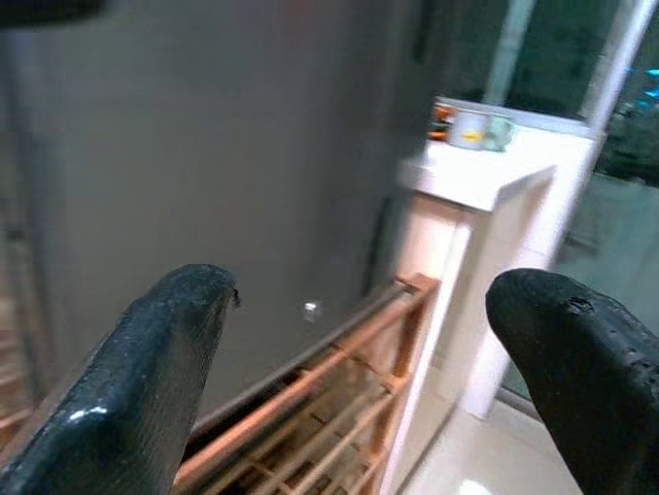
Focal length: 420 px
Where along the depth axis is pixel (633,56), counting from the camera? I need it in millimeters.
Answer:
Around 870 millimeters
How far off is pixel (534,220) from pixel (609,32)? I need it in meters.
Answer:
Around 0.424 meters
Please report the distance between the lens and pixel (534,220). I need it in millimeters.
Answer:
Around 974 millimeters
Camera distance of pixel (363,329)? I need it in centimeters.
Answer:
Around 47.8 centimeters
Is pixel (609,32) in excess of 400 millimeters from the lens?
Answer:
Yes
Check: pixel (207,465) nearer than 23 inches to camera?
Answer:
Yes
